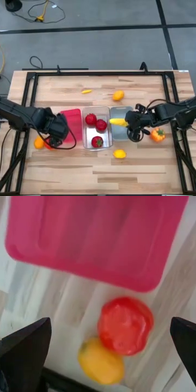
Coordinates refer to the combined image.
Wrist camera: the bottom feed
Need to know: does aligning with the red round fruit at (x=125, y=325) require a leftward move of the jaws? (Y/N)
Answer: N.
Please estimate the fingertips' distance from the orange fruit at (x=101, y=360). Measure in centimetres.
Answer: Distance is 16.1cm.
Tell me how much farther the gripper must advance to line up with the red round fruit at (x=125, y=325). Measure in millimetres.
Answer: I'd say 110mm.
